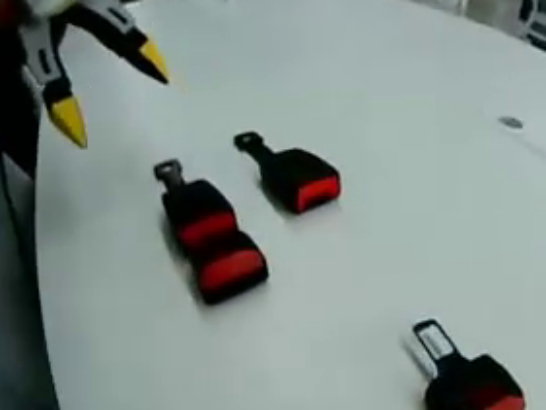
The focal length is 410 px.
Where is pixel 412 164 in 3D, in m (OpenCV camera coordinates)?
(0.147, -0.047, 0.421)

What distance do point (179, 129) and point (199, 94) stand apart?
4.33 inches

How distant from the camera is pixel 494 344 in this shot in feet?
0.80

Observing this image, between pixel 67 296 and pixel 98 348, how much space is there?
0.216ft

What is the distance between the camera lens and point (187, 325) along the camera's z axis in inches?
10.84

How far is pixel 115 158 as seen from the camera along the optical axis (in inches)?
18.33

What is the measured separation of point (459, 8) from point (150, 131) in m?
4.61

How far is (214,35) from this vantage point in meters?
0.87

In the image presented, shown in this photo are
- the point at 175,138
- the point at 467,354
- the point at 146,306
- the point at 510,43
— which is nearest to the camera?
the point at 467,354

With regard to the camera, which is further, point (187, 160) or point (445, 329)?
point (187, 160)

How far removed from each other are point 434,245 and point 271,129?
9.79 inches

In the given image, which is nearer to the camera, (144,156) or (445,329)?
(445,329)

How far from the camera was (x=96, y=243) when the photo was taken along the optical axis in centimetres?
34.9

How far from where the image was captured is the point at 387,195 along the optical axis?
37.9 cm

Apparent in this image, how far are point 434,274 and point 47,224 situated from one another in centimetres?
37.0

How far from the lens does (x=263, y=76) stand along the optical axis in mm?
635

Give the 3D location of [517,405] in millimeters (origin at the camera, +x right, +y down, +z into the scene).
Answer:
(140, 113, 186)

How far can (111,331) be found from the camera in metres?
0.28

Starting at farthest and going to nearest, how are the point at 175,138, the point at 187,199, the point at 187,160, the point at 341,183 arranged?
the point at 175,138
the point at 187,160
the point at 341,183
the point at 187,199

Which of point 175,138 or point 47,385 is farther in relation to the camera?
point 175,138

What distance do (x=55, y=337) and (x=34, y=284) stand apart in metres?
0.11

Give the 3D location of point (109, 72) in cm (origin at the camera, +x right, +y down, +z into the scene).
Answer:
(-32.4, -26.7, 73.7)

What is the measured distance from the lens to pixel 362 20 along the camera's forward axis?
3.189 feet
